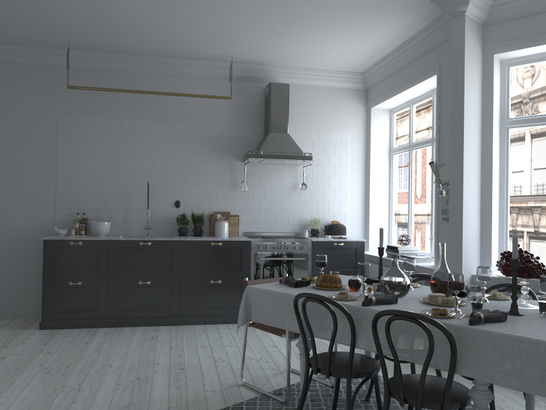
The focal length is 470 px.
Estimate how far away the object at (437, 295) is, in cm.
285.0
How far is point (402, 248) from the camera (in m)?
5.79
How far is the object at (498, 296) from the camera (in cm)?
304.5
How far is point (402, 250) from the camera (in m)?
5.78
